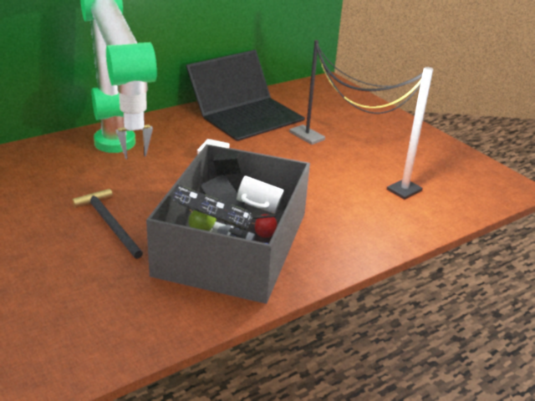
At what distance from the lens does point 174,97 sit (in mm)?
2402

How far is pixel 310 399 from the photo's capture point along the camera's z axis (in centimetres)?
247.4

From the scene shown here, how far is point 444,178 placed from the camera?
208.6cm

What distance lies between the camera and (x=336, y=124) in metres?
2.372

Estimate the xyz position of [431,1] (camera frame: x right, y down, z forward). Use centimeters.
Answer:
(107.9, -131.0, 428.7)

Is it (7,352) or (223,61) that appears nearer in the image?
(7,352)

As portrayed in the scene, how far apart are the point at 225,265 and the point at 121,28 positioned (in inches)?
27.78

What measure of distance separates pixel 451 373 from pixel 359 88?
1.292m

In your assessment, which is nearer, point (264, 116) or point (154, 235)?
point (154, 235)

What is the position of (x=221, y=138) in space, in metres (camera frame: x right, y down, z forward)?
(-0.156, -0.213, 2.230)

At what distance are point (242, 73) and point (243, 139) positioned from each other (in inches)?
13.63

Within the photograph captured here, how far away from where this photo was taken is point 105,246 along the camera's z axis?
5.557ft

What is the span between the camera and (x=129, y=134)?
213.9 cm

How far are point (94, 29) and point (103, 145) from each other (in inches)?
14.31

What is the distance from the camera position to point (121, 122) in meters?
2.087

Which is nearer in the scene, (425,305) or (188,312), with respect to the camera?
(188,312)

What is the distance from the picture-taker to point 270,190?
1.692 m
